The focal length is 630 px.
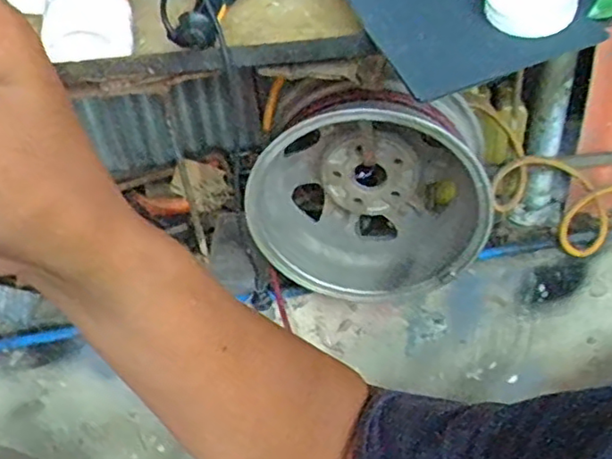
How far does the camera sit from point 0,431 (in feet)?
4.796

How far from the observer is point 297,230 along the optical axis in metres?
1.163

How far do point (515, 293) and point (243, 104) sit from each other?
0.682 metres

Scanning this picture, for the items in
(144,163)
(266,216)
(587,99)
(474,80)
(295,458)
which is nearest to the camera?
(295,458)

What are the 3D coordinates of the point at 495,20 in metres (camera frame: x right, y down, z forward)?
(0.207, -0.229, 0.693)

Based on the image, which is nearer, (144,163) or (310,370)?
(310,370)

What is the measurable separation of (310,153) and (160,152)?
15.73 inches

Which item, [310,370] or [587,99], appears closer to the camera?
[310,370]

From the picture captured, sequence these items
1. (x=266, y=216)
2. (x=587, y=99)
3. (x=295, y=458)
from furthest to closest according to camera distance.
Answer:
1. (x=587, y=99)
2. (x=266, y=216)
3. (x=295, y=458)

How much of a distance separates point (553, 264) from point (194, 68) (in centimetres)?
84.2

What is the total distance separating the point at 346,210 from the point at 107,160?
1.769ft

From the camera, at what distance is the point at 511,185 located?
1244 mm

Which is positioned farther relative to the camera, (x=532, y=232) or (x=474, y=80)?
(x=532, y=232)

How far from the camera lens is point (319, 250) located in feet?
3.812

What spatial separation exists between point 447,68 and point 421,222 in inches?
15.62

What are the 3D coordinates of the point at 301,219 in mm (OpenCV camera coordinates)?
(-8, -19, 1185)

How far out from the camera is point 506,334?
140.7 centimetres

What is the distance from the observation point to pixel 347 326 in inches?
52.29

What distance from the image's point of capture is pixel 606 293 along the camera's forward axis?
4.421 ft

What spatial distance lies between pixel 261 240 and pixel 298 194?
14.8cm

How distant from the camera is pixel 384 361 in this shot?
1.434m

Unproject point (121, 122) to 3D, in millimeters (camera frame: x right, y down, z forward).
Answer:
(-376, -217, 1286)

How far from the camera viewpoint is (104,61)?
0.735 m
